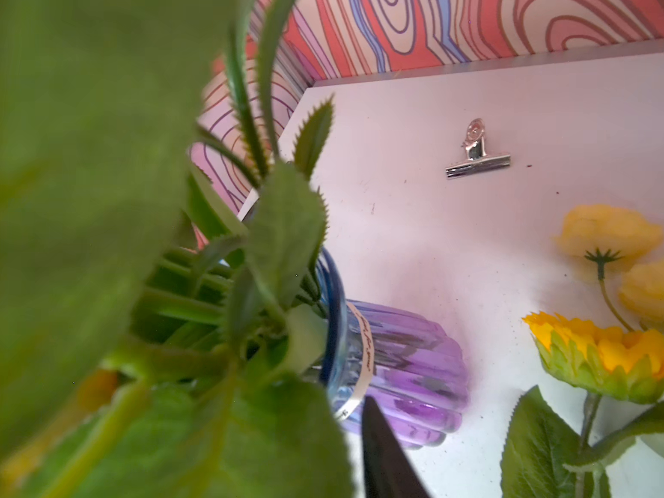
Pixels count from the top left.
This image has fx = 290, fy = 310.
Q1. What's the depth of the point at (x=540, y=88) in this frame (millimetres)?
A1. 330 mm

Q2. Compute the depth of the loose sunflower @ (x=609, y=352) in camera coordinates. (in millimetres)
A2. 172 mm

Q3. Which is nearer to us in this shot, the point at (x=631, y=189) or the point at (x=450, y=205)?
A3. the point at (x=631, y=189)

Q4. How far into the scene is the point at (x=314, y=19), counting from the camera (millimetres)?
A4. 489 mm

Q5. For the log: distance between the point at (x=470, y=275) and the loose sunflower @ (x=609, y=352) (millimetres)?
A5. 127 mm

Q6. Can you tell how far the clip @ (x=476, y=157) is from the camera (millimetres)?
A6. 335 mm

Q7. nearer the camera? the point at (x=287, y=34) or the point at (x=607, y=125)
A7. the point at (x=607, y=125)

